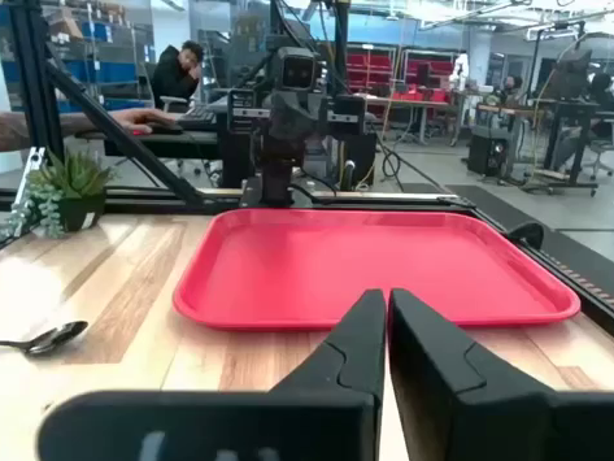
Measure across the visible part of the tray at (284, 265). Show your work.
Real size: about 43.4 cm
Edges: (187, 269), (543, 269)
Size in pixels = 543 - 187 = 356 px
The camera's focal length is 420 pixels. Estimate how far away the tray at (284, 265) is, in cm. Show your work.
Depth = focal length * real size / size in pixels = 420 * 43.4 / 356 = 51.2 cm
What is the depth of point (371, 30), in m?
4.84
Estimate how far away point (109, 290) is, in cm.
47.1
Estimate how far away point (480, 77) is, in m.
5.07
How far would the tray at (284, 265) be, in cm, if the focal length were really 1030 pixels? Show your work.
Depth = focal length * real size / size in pixels = 1030 * 43.4 / 356 = 125.6 cm
